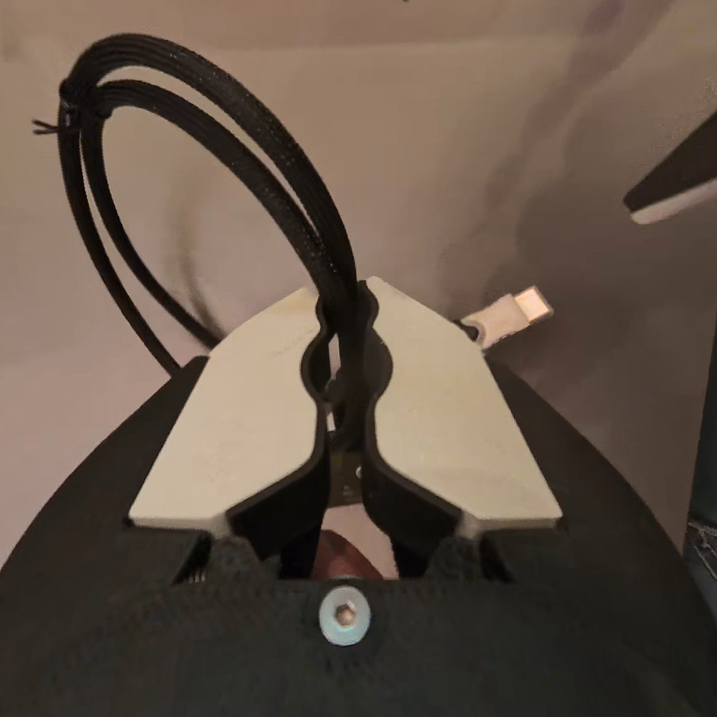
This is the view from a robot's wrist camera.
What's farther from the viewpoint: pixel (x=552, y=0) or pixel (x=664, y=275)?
pixel (x=664, y=275)
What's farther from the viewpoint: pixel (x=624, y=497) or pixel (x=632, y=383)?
pixel (x=632, y=383)
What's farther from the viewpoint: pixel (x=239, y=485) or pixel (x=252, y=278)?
pixel (x=252, y=278)
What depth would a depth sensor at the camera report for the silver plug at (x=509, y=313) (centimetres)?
19.0
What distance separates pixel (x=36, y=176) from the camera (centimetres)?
21.9
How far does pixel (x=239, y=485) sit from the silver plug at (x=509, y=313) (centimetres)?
15.4
